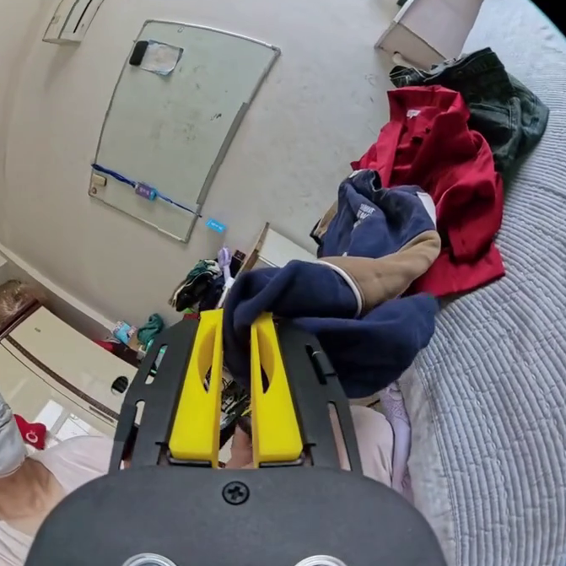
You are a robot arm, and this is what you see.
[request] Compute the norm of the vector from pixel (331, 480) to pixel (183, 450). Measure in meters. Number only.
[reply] 0.040
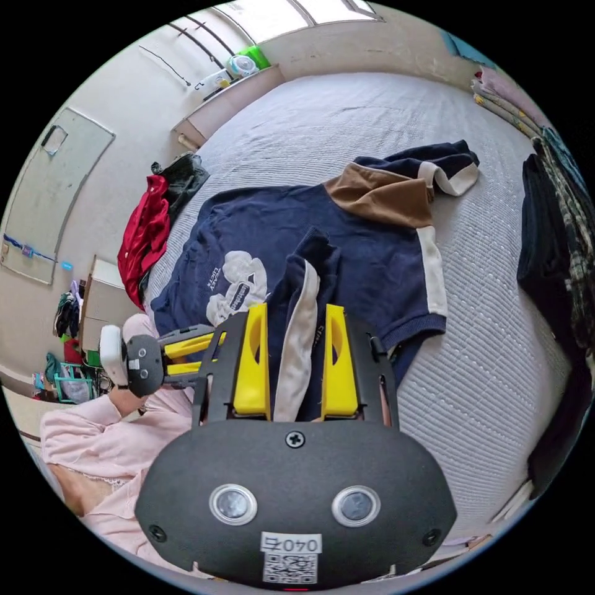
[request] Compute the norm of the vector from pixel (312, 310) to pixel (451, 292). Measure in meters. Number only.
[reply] 0.202
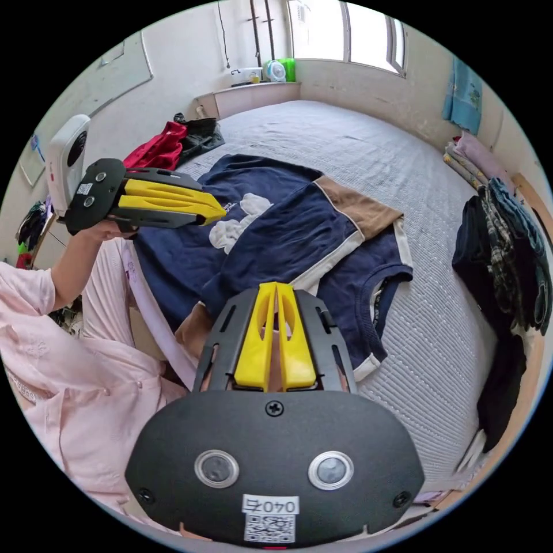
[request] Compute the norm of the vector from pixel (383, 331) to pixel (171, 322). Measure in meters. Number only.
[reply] 0.365
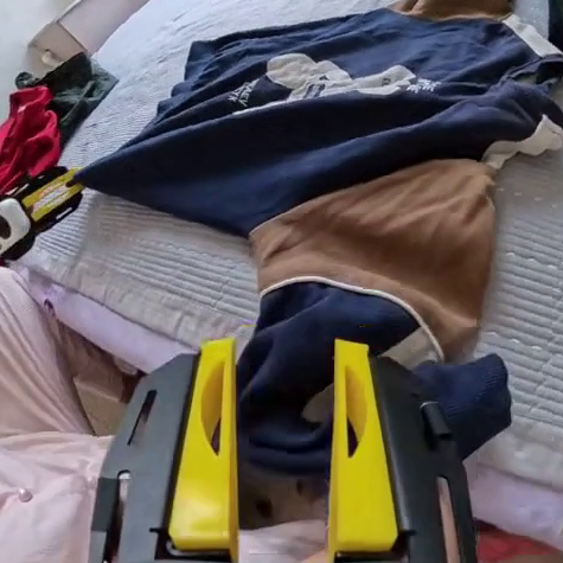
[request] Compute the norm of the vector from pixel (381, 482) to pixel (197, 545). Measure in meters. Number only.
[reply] 0.042
